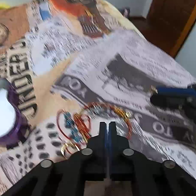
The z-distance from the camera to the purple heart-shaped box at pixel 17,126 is 14.2 cm.
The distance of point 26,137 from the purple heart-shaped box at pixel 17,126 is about 2.4 cm.
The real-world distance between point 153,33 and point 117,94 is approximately 193.9 cm.
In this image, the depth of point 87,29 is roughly 36.8 cm.
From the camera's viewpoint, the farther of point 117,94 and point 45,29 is point 45,29.
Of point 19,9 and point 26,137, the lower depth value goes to point 26,137.
